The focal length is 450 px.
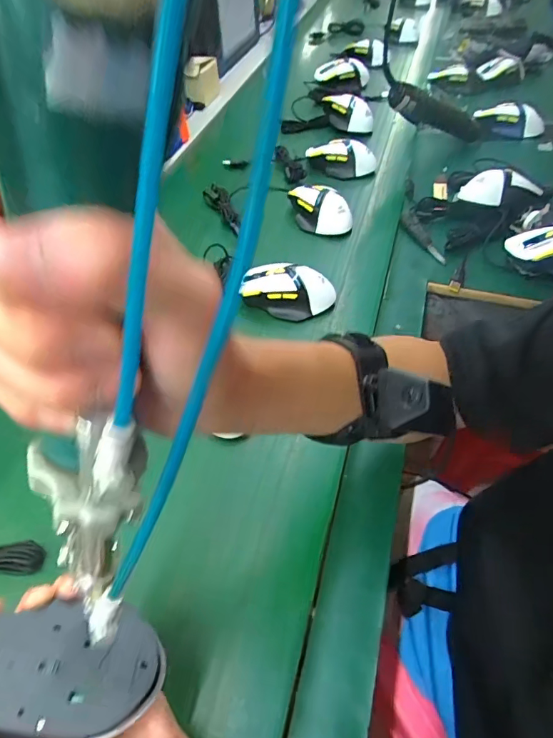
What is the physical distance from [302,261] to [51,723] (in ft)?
1.90

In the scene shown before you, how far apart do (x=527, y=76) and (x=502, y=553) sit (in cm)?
117.4

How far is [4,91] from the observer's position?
0.321 ft

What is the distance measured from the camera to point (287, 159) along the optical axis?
0.80 meters

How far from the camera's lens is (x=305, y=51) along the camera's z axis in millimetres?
1403

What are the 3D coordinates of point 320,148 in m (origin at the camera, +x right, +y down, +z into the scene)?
(0.075, -0.372, 0.769)

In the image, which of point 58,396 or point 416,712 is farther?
point 416,712

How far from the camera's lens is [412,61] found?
1331 millimetres

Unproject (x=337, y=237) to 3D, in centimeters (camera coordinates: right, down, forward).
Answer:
(8.9, -18.9, 65.4)

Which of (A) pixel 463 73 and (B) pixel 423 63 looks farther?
(B) pixel 423 63

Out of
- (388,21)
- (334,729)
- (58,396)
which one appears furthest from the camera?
(388,21)

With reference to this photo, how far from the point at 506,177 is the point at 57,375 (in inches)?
27.17

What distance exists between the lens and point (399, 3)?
4.592ft

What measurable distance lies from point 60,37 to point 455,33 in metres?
1.51

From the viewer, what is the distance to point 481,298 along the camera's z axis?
57.0cm

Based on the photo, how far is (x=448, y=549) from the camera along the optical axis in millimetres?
541

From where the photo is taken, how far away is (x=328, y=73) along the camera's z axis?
1.02m

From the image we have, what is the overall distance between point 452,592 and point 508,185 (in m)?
0.55

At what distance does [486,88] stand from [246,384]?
3.796ft

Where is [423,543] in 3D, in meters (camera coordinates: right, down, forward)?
(0.187, 0.222, 0.565)

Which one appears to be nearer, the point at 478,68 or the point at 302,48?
the point at 478,68

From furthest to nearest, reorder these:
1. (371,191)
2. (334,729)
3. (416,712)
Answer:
1. (371,191)
2. (416,712)
3. (334,729)

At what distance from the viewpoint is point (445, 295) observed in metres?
0.58
